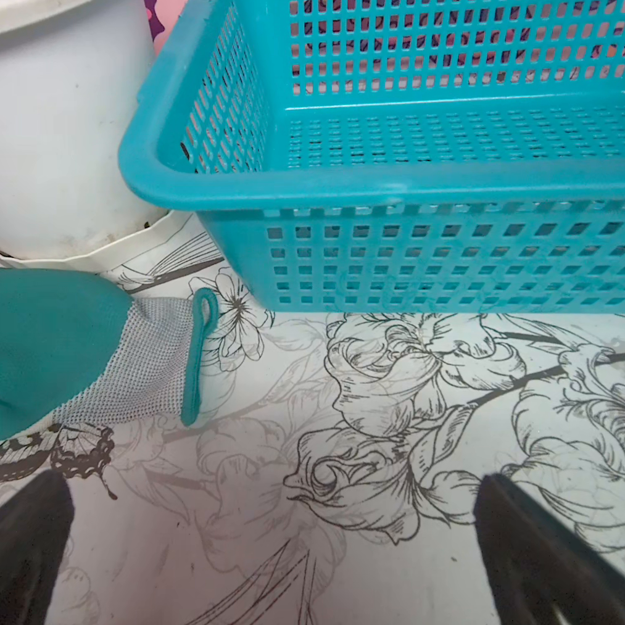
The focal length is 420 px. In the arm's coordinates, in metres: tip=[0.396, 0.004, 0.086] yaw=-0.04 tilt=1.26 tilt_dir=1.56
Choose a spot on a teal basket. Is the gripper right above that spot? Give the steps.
Teal basket: pixel (567, 115)
Spot straight below the gripper: (291, 572)
Offset right in the image ≈ 0.215 m
Offset up in the image ≈ 0.259 m
Image right, in the arm's axes = (cos(yaw), sin(yaw)) = (cos(-0.04), sin(-0.04)) = (0.999, -0.040)
Image up, in the arm's axes = (-sin(yaw), cos(yaw)) = (0.040, 0.999)
Move = offset right · image right + offset up · image up = 0.215 · (0.999, -0.040) + 0.259 · (0.040, 0.999) = (0.225, 0.250) m
New position = tip + move = (0.396, 0.004) + (0.225, 0.250) = (0.621, 0.254) m
Distance to move = √(0.225² + 0.250²) = 0.336 m
Lined up (within 0.02 m)? 0.336 ≥ 0.02, so no
